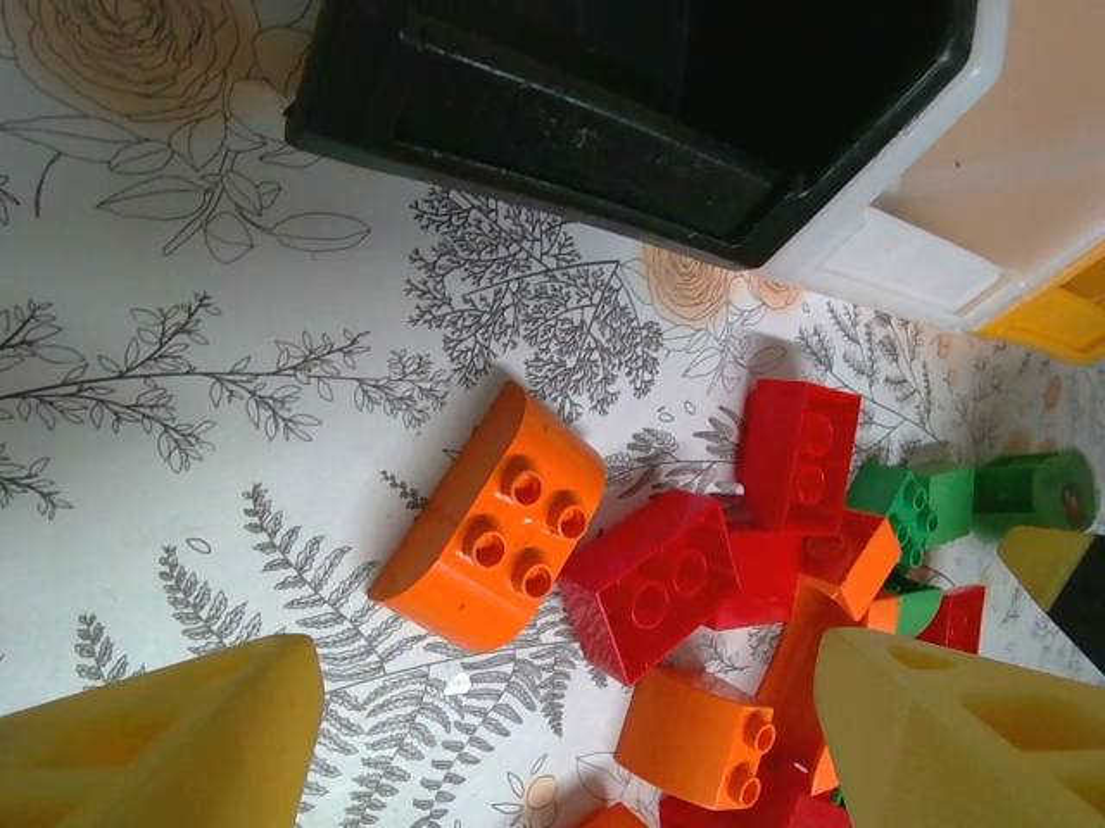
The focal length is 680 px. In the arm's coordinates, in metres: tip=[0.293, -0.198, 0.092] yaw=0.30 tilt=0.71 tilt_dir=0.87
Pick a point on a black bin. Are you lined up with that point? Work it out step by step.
Black bin: pixel (788, 102)
Spot straight below the gripper: (372, 540)
Offset right in the image ≈ 0.095 m
Offset up in the image ≈ 0.105 m
Image right, in the arm's axes = (cos(yaw), sin(yaw)) = (cos(0.30), sin(0.30)) = (0.955, 0.296)
Image up, in the arm's axes = (-sin(yaw), cos(yaw)) = (-0.296, 0.955)
Move = offset right × image right + offset up × image up = 0.095 × (0.955, 0.296) + 0.105 × (-0.296, 0.955) = (0.060, 0.128) m
New position = tip + move = (0.293, -0.198) + (0.060, 0.128) = (0.353, -0.070) m
Distance to move = √(0.060² + 0.128²) = 0.141 m
Lined up (within 0.02 m)? 0.141 ≥ 0.02, so no
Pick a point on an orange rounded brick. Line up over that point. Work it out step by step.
Orange rounded brick: pixel (486, 551)
Spot straight below the gripper: (372, 540)
Offset right in the image ≈ 0.020 m
Offset up in the image ≈ -0.001 m
Image right, in the arm's axes = (cos(yaw), sin(yaw)) = (cos(0.30), sin(0.30)) = (0.955, 0.296)
Image up, in the arm's axes = (-sin(yaw), cos(yaw)) = (-0.296, 0.955)
Move = offset right × image right + offset up × image up = 0.020 × (0.955, 0.296) + (-0.001) × (-0.296, 0.955) = (0.019, 0.005) m
New position = tip + move = (0.293, -0.198) + (0.019, 0.005) = (0.312, -0.193) m
Distance to move = √(0.019² + 0.005²) = 0.01965 m
Lined up before moving (within 0.02 m)? 0.01965 < 0.02, so yes
